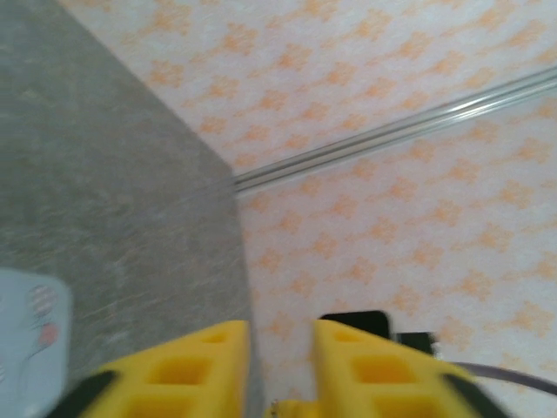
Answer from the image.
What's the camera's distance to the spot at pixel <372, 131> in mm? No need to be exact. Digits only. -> 735
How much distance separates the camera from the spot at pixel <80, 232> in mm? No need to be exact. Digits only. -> 327
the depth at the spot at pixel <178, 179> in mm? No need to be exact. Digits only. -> 538
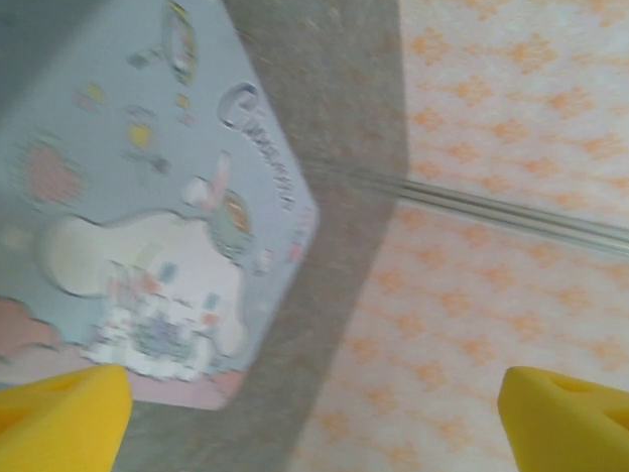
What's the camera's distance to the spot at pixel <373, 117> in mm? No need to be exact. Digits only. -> 520
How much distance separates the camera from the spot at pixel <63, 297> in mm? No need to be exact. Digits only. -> 108
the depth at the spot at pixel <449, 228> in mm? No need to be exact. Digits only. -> 801
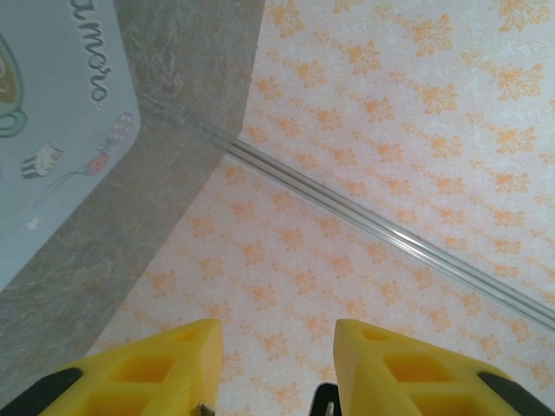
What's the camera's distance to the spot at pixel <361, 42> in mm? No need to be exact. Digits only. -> 471
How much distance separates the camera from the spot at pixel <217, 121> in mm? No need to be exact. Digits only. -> 557
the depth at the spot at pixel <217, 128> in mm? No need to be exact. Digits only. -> 574
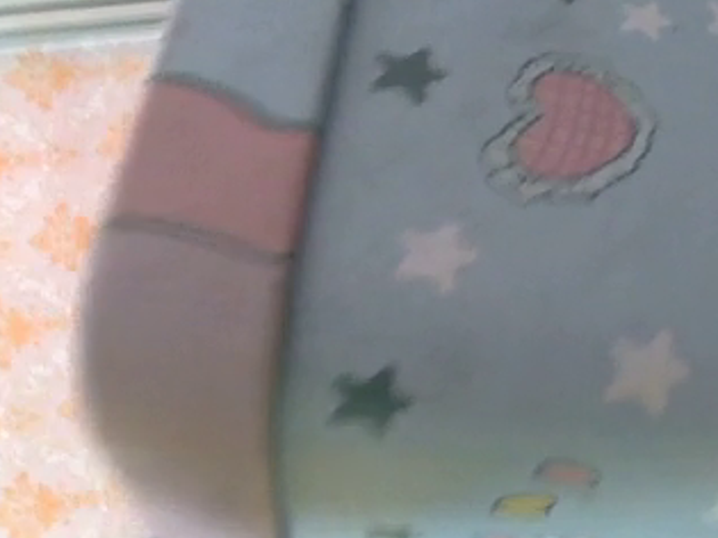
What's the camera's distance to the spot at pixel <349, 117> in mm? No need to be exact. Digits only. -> 90
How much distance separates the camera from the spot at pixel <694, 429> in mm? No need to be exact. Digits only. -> 77
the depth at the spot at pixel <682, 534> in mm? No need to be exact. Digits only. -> 84
